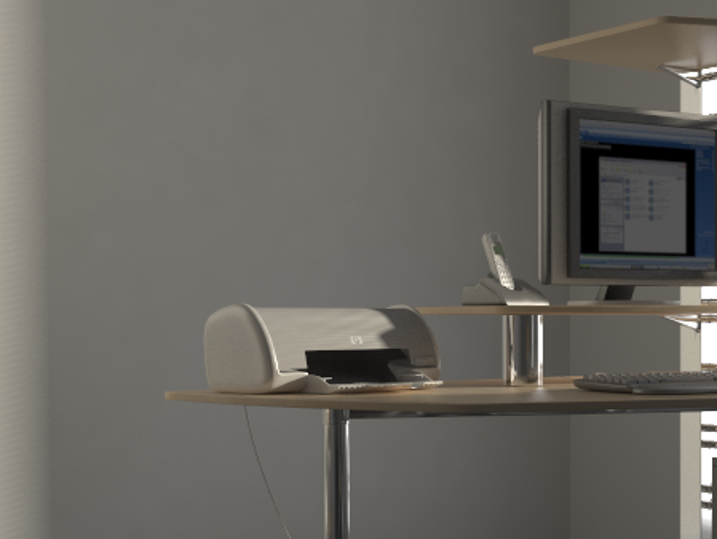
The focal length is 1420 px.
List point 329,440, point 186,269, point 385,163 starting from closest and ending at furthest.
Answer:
point 329,440 → point 186,269 → point 385,163

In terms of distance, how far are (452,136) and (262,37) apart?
0.77 metres

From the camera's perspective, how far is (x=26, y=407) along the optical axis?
3909 millimetres

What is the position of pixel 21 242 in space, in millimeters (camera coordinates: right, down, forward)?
(-918, -71, 3920)

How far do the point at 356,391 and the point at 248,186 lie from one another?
1896 mm

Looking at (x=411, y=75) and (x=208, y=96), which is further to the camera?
(x=411, y=75)

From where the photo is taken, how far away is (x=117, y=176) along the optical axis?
409 cm

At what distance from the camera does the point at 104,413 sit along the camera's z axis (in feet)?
13.2

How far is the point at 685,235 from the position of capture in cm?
305

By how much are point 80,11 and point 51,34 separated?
0.37 feet

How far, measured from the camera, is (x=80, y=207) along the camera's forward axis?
4.02 m

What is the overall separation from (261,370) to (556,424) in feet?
8.80

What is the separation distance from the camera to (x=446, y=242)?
186 inches

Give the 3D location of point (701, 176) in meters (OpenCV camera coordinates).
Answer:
(0.75, -0.20, 3.08)

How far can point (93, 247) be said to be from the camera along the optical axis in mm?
4036

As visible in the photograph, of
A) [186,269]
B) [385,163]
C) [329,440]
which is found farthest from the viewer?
[385,163]

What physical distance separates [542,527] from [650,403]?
277 centimetres

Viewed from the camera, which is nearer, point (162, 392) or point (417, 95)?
point (162, 392)

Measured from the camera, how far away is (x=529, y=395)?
93.9 inches

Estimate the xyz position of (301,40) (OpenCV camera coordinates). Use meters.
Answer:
(-0.18, -0.70, 4.45)

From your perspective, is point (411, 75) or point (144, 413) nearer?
point (144, 413)

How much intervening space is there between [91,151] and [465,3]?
1460mm

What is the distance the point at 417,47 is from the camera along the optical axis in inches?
185
